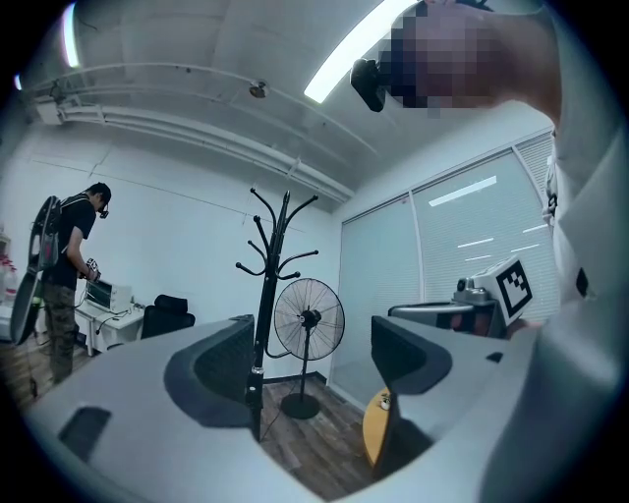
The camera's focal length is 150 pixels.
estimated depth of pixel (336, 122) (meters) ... 1.29
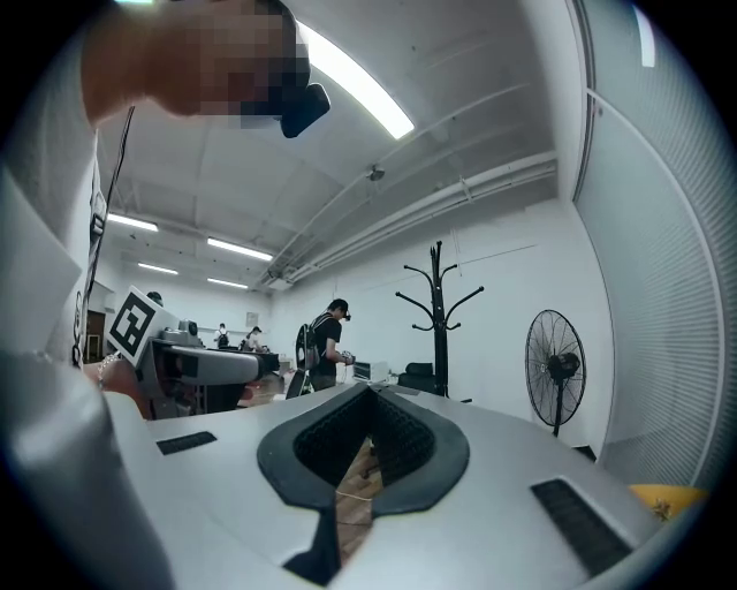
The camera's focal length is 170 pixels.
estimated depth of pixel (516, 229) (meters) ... 1.52
